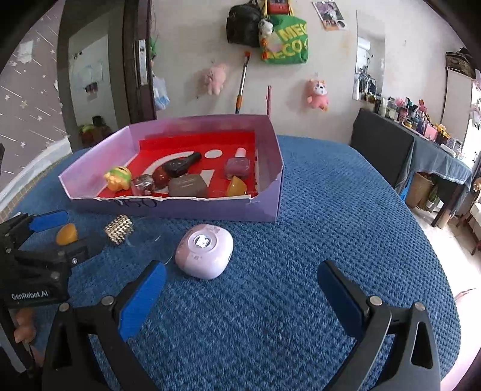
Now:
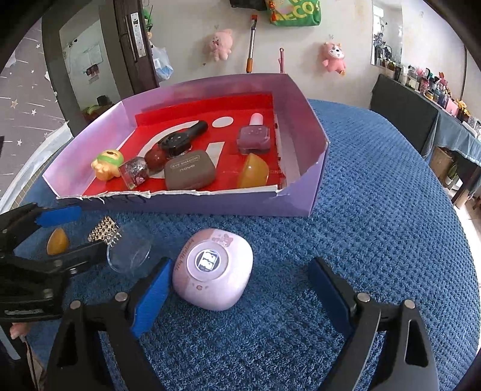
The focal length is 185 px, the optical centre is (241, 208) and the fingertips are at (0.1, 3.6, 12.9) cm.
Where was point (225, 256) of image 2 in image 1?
[215, 238]
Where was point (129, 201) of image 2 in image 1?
[142, 205]
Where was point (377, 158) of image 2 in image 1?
[338, 181]
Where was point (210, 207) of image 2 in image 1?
[204, 212]
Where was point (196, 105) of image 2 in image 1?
[192, 137]
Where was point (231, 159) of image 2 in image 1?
[219, 182]
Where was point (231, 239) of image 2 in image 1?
[219, 229]
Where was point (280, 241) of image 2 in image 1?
[253, 236]
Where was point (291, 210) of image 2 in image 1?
[262, 215]
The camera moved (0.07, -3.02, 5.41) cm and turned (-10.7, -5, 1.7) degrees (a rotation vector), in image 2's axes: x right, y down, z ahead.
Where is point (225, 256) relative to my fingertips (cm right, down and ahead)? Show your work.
Match in image 1: (215, 238)
Lens distortion: small
With the camera's turn undone = (215, 238) rotated by (10.7, 5, -1.7) degrees = (232, 204)
Shift in y = 204 - 256 = -52 px
Pixels from centre = 204 - 208 = -4 px
Depth = (focal length × move down - pixels from centre × move ahead) / shift = (185 × (-3.02) - (-4) × 5.41) / (-52) = (-558.7 - (-21.64)) / (-52) = -537.06 / (-52) = 10.3 cm
Right of the camera = (x - centre x) × depth / focal length = (225 - 241) × 10.3 / 185 = -0.9 cm
Down from the camera = (y - centre y) × depth / focal length = (256 - 208) × 10.3 / 185 = 2.7 cm
From the fingertips = (right, down, depth) - fingertips = (-0.9, 2.7, 10.3) - (0.1, 3.6, 12.9) = (-1.0, -0.9, -2.6) cm
Between the fingers? maybe
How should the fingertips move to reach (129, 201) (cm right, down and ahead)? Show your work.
Match in image 1: (142, 205)
Lens distortion: too large to triangulate
Depth ≈ 13.4 cm
Right of the camera ≈ -9.3 cm
Down from the camera ≈ -0.6 cm
From the fingertips = (right, down, depth) - fingertips = (-9.3, -0.6, 13.4) - (0.1, 3.6, 12.9) = (-9.4, -4.2, 0.5) cm
Between the fingers? no
